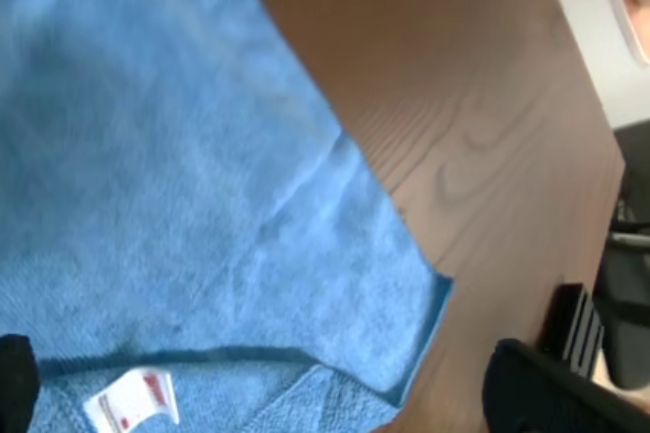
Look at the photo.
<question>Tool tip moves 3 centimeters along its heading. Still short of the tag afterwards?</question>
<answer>yes</answer>
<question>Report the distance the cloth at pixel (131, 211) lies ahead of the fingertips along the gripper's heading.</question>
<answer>11.8 centimeters</answer>
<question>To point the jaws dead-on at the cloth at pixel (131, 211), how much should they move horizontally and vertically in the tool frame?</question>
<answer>left: 5.3 centimeters and down: 3.2 centimeters</answer>
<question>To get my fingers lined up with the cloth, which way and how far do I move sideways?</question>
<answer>left: 5.3 centimeters</answer>
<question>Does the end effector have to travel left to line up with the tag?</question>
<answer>yes</answer>
